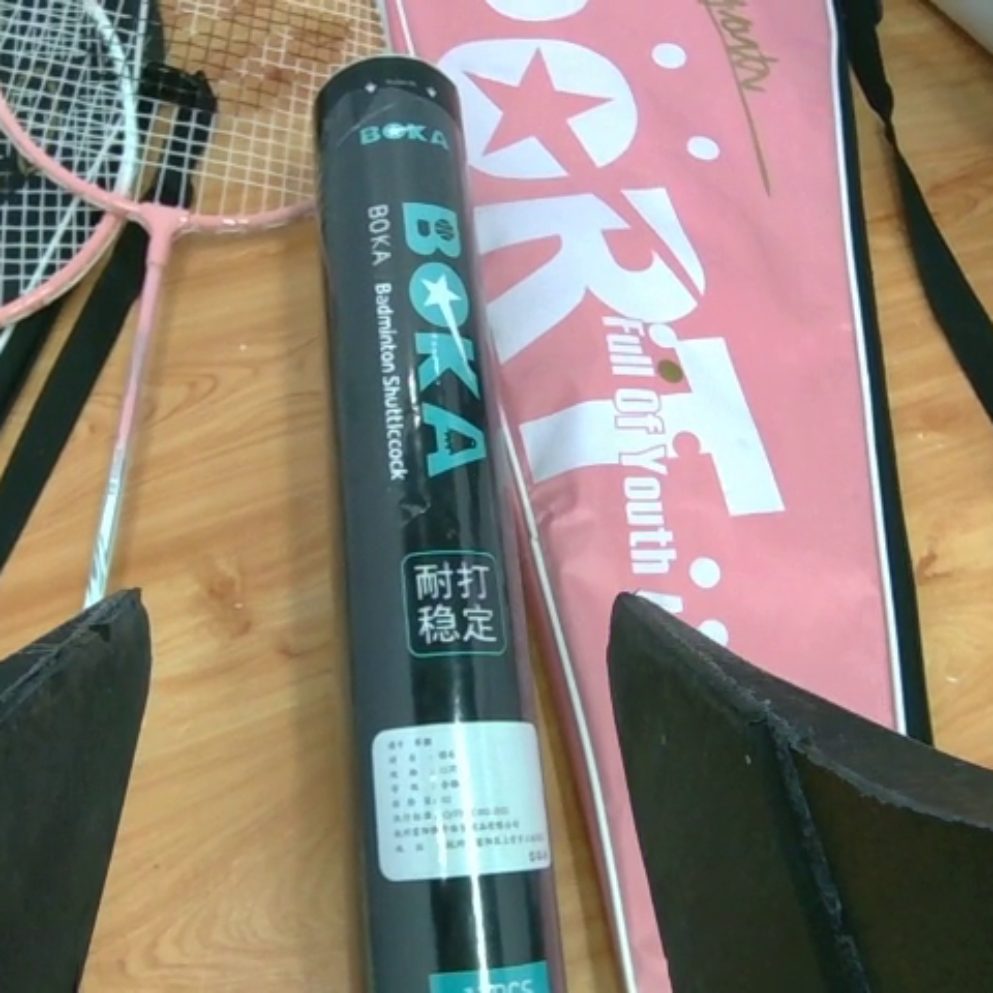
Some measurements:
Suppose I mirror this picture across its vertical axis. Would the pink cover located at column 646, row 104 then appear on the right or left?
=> left
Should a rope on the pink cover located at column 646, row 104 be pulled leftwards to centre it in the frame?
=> yes
